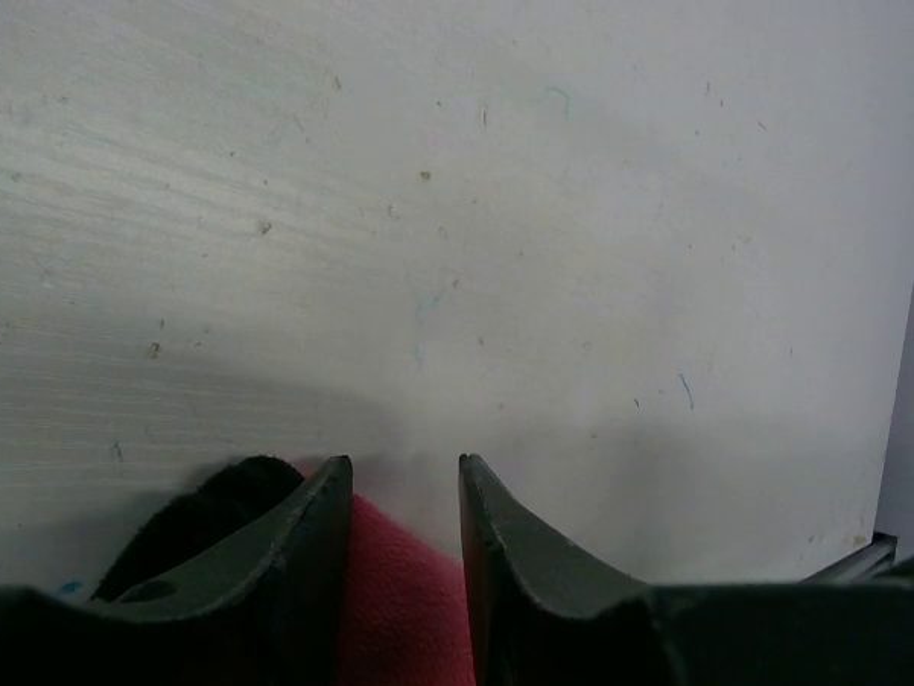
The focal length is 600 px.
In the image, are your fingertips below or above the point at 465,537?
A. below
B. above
B
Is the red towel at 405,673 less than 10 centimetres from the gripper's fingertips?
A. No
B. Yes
B
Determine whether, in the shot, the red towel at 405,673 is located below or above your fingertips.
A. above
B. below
B
